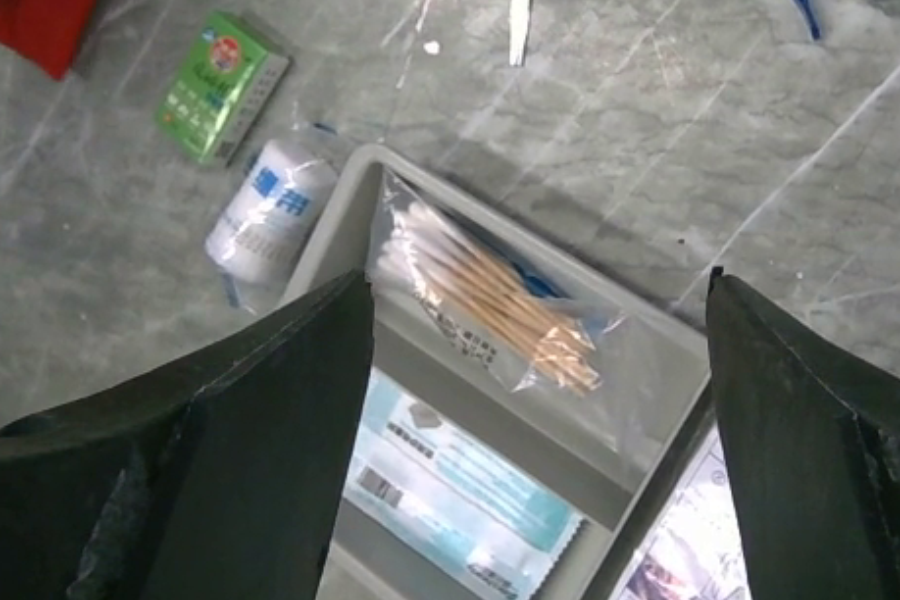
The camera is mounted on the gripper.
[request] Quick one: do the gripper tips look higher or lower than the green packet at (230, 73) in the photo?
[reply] lower
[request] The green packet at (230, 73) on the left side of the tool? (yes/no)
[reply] yes
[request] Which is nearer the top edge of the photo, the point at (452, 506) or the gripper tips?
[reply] the gripper tips
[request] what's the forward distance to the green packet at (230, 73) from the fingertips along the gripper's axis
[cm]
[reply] 16.2
